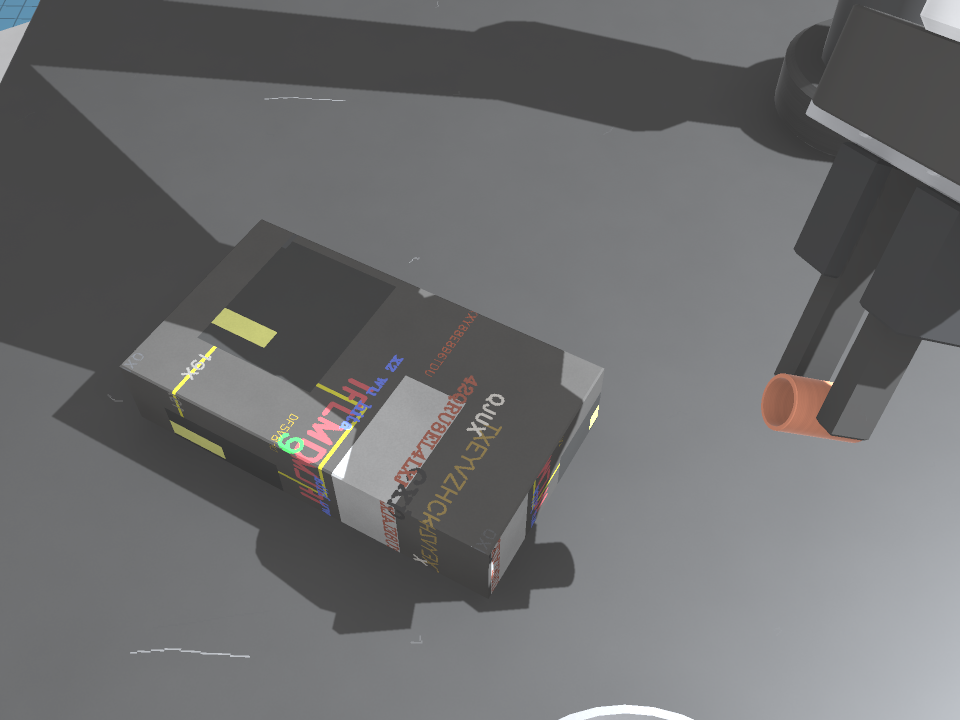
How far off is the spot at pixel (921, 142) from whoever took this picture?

about 28.9 cm

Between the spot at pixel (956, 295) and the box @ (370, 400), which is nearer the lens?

the spot at pixel (956, 295)

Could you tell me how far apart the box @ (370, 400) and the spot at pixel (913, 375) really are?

about 24.9 cm

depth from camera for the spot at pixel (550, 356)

about 44.2 cm

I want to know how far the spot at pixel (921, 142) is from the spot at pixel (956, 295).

about 4.4 cm

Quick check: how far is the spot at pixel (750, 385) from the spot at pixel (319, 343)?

about 19.4 cm

